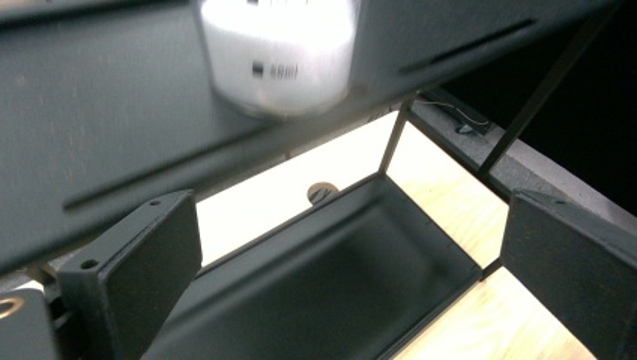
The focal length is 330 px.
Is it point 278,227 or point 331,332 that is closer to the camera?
point 331,332

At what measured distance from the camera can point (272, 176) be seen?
0.496 metres

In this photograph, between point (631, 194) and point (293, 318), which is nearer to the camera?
point (293, 318)

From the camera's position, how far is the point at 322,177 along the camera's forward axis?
1.646ft

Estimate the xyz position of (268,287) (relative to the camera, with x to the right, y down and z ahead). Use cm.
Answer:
(-5.9, 12.5, 38.2)

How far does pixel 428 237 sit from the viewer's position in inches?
17.16

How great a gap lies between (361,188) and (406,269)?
13.4 centimetres

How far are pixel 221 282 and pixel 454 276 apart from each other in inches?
11.16

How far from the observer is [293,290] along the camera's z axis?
38.0cm

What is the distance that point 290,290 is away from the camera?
38.0cm

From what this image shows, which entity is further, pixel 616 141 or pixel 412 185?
pixel 616 141

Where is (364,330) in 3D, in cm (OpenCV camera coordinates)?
(5.0, 16.5, 35.6)

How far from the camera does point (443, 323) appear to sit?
377 mm

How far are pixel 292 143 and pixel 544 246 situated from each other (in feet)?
0.378

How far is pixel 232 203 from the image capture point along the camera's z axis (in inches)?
18.12

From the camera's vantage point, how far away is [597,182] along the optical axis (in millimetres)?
1177

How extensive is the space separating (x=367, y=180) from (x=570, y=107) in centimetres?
106.8

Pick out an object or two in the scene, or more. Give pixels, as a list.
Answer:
- white container [278, 60]
